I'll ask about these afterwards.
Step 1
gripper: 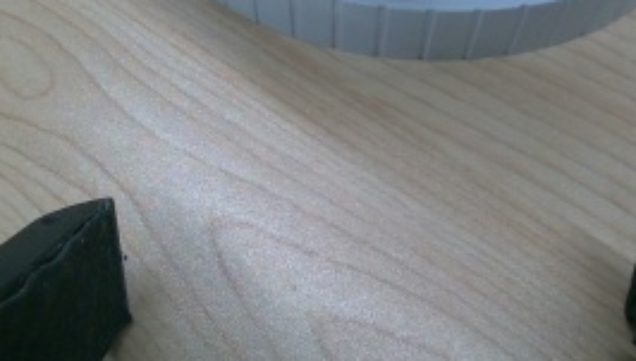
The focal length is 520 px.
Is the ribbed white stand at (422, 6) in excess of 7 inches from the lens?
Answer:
No
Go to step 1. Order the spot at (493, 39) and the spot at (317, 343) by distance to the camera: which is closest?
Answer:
The spot at (317, 343)
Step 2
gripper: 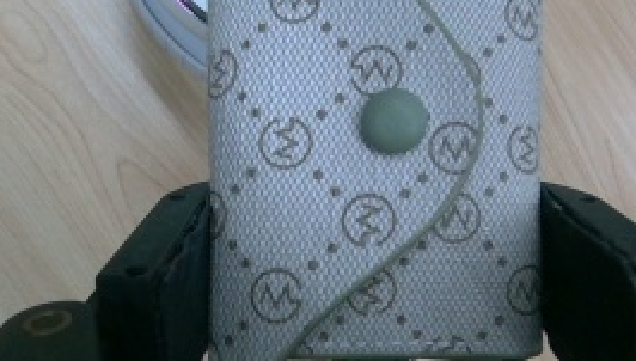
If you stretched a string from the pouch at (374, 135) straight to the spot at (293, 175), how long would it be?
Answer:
Approximately 0.6 inches
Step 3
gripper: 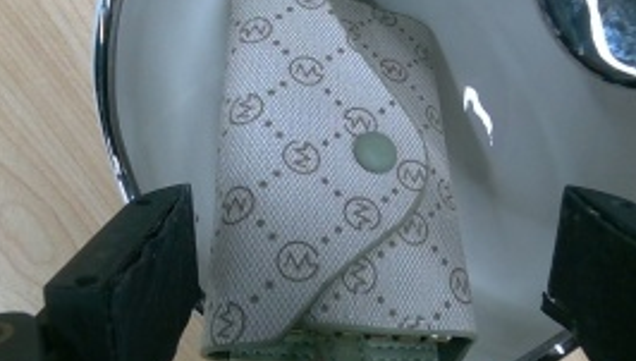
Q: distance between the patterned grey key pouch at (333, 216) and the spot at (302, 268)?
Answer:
Approximately 0.6 inches
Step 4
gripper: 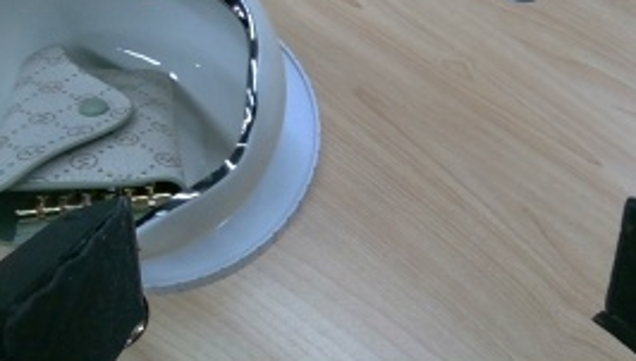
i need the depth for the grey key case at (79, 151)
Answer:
Approximately 7.1 inches
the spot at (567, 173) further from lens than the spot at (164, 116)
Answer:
Yes
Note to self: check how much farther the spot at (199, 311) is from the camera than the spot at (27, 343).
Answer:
Approximately 7.2 inches
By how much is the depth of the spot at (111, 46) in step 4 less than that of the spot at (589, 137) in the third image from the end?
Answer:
1.6 inches
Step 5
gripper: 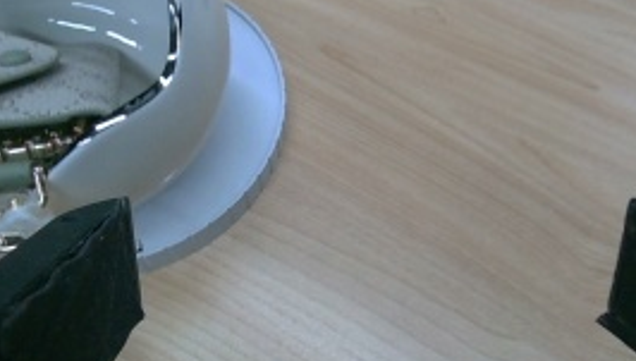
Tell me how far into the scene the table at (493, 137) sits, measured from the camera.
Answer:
Approximately 10.3 inches
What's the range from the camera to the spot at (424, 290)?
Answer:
Approximately 8.8 inches
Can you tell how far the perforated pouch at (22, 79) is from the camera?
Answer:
Approximately 6.8 inches
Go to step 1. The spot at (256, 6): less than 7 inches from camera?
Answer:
Yes
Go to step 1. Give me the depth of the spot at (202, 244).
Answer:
Approximately 4.0 inches
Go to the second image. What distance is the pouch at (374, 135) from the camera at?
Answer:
Approximately 3.2 inches
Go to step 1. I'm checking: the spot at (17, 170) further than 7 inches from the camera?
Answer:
No
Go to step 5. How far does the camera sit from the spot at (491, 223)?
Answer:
Approximately 9.4 inches
